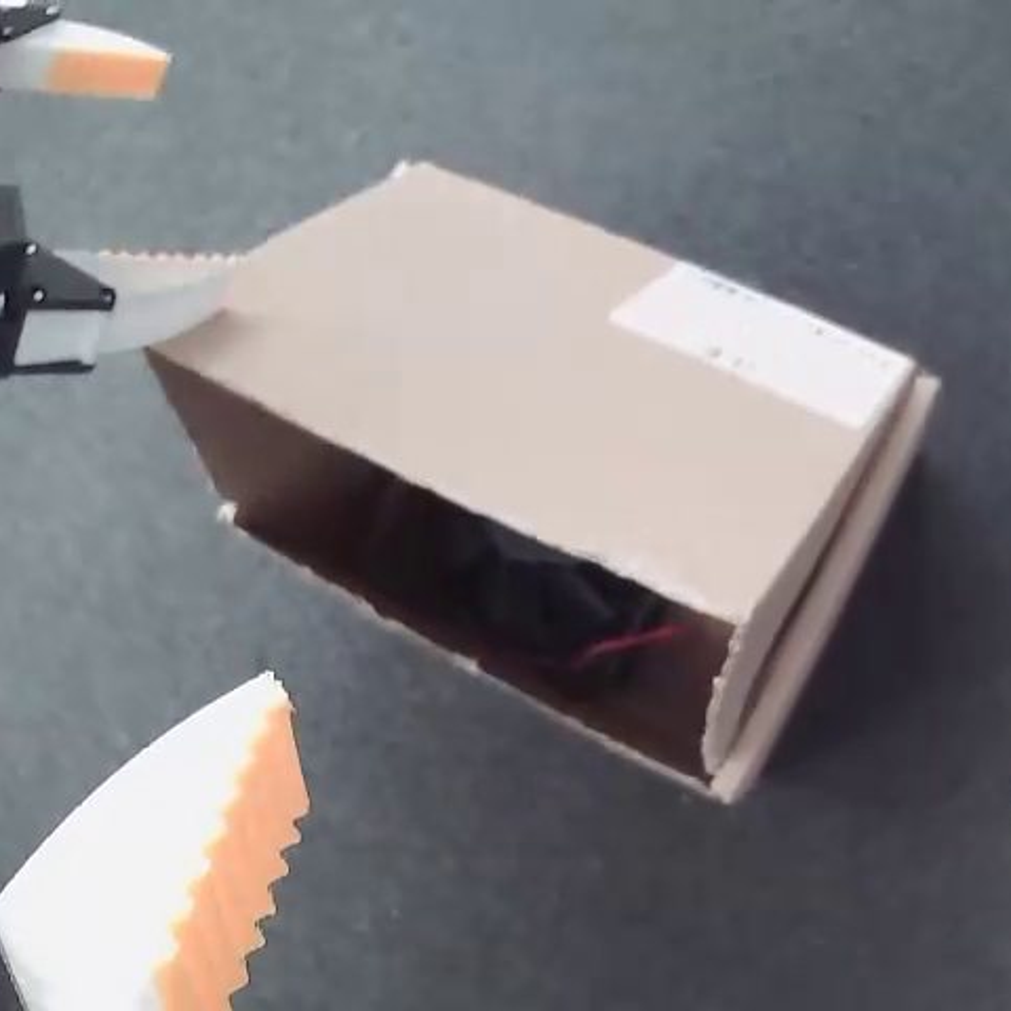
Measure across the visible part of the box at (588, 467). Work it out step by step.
Actual span ≈ 18.7 cm
Endpoints: (233, 290), (843, 595)
Span in pixels = √((843 − 233)² + (595 − 290)²) = 682 px
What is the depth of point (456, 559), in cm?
40.1
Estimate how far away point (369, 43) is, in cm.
45.6
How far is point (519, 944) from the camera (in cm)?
38.7
